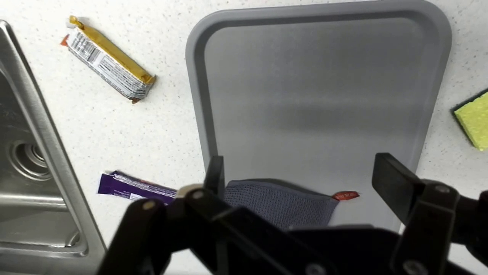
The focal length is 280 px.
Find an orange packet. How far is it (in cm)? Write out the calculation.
Pixel: (111, 63)
Edges: (95, 72), (116, 45)
Apparent size = sqrt((116 - 95)^2 + (72 - 45)^2) = 34 px
Physical size ≈ 4.3 cm
Distance = focal length * physical size / apparent size = 280 * 4.3 / 34 = 35.4 cm
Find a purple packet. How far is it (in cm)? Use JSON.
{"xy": [131, 187], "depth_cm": 46.2}
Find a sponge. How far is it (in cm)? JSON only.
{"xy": [474, 122], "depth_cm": 34.7}
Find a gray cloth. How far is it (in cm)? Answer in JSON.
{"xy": [280, 204], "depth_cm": 42.0}
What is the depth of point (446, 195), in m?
0.106
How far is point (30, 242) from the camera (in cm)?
61.8
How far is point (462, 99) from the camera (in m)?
0.353
